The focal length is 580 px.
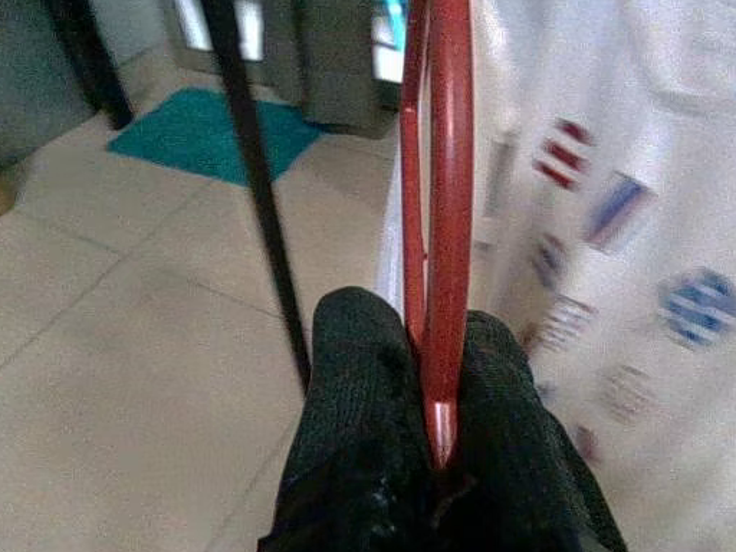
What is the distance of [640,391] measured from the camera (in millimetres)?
380

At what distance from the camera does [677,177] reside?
30.6cm

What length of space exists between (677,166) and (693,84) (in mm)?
42

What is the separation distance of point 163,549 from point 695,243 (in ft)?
2.634

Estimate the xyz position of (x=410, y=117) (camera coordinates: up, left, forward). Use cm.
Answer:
(4.1, -1.1, 15.1)

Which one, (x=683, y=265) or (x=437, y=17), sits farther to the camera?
(x=683, y=265)

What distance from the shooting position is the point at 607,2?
32.1 centimetres

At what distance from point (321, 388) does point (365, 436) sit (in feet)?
0.033

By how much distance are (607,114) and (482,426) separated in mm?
330

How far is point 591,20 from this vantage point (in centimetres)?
33.7

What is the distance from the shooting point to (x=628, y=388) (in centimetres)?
38.9

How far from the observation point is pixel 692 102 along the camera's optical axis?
11.24 inches

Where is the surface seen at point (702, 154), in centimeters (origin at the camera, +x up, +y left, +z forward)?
(6.0, -16.6, 28.8)

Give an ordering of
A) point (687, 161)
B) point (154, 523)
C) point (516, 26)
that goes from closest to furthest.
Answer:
point (687, 161)
point (516, 26)
point (154, 523)

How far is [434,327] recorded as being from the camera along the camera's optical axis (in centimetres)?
6.9

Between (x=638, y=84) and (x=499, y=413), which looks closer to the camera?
(x=499, y=413)

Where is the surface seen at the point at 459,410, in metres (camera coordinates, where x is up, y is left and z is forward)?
(-0.016, -0.011, 0.070)

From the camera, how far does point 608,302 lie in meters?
0.386

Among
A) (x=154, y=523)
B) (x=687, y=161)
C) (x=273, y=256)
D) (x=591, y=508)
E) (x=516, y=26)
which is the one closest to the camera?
(x=591, y=508)

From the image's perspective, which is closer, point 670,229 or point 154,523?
point 670,229

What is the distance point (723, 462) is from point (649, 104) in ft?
0.639

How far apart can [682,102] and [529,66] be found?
0.439 feet

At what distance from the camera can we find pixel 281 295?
567 millimetres
